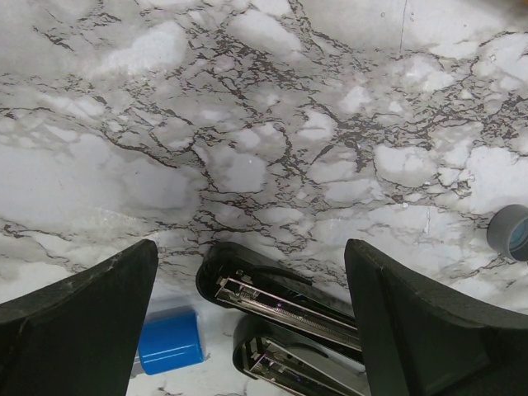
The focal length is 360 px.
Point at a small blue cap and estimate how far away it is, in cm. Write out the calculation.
Location: (170, 351)
Edge pixels: (163, 317), (175, 368)
Apparent span = sqrt((175 - 163)^2 + (368 - 317)^2) = 52 px
Physical span ≈ 2.7 cm
Distance from the camera = focal length * physical span / apparent span = 360 * 2.7 / 52 = 18.7 cm
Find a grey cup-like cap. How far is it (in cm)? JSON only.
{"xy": [520, 228], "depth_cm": 22.5}
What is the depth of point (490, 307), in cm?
7.9
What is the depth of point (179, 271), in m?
0.198
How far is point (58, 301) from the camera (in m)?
0.082
